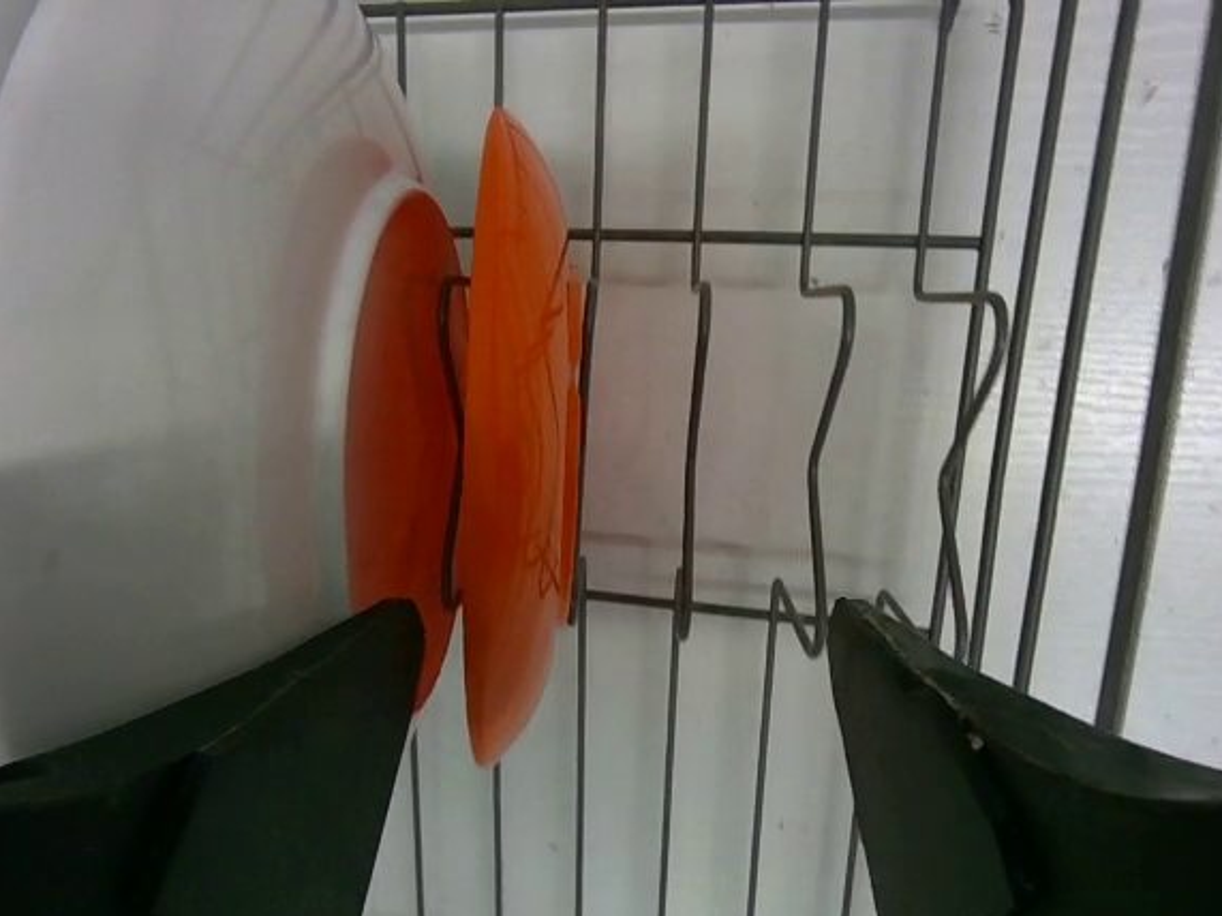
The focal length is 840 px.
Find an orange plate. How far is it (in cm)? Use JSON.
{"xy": [521, 491], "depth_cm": 15.0}
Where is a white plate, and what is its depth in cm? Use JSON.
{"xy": [172, 159], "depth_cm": 10.5}
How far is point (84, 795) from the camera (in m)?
0.06
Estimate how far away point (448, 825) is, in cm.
32.3
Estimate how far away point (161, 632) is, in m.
0.10
